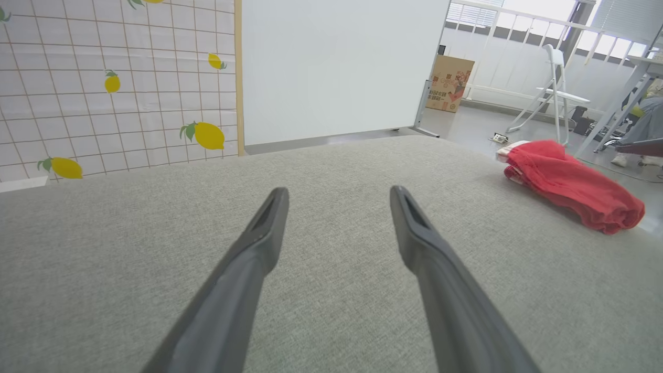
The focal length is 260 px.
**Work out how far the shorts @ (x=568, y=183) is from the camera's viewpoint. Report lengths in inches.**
12.4 inches

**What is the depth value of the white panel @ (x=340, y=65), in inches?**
40.8 inches

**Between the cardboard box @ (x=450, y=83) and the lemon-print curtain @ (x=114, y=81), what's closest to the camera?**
the lemon-print curtain

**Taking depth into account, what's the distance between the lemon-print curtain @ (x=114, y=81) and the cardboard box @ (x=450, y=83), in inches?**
106.7 inches

